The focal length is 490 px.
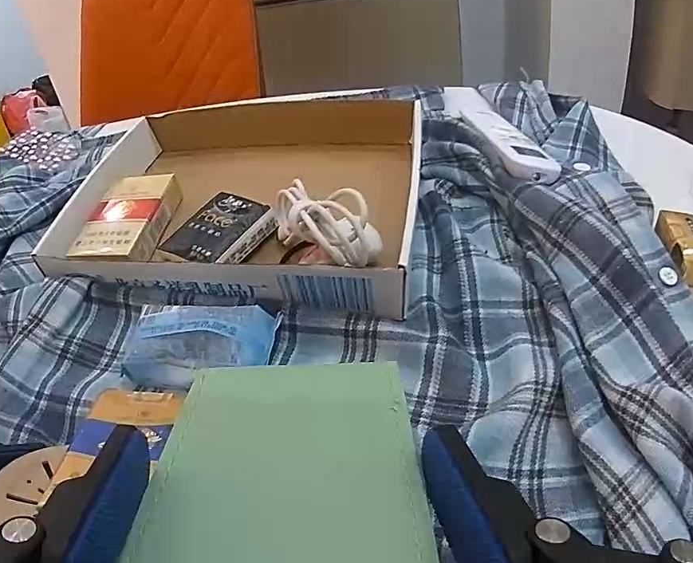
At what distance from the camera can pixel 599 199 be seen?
0.288 meters

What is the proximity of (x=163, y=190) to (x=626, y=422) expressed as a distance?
32.4 centimetres

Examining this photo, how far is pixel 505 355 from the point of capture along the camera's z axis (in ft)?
0.775

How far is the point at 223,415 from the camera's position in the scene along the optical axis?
13.3 centimetres

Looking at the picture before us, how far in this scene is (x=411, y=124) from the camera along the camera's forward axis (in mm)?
368

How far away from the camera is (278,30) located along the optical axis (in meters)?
1.020

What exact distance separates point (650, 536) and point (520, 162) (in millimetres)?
234

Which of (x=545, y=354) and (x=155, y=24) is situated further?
(x=155, y=24)

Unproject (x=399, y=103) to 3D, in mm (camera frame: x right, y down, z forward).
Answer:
(43, -137, 361)

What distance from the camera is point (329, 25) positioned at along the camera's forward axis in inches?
39.69

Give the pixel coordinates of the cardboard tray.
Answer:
(397, 211)

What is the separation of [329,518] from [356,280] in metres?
0.151

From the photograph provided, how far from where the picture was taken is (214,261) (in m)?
0.282

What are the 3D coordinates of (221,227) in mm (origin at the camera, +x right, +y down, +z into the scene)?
(-78, -34, 300)

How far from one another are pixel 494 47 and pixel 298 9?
835mm

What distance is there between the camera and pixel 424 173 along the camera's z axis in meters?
0.351

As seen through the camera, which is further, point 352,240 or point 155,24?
point 155,24

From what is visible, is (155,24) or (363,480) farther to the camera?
(155,24)
